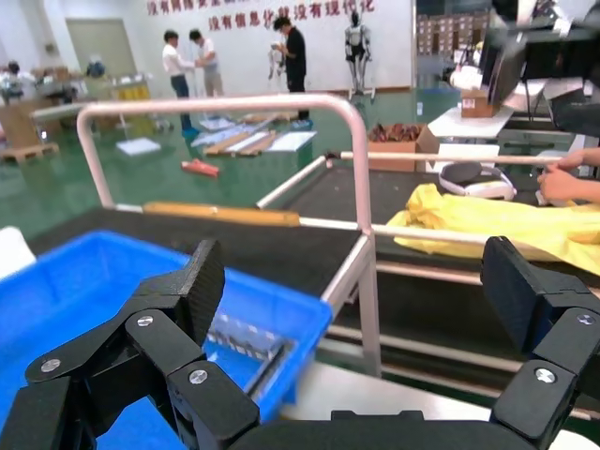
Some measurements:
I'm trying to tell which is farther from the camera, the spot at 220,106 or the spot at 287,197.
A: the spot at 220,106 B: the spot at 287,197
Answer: B
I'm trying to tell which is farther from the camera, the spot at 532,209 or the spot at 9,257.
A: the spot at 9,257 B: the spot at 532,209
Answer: B
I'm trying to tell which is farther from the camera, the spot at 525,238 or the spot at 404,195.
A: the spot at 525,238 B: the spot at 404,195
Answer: B
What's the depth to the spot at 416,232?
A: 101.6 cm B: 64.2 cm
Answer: A
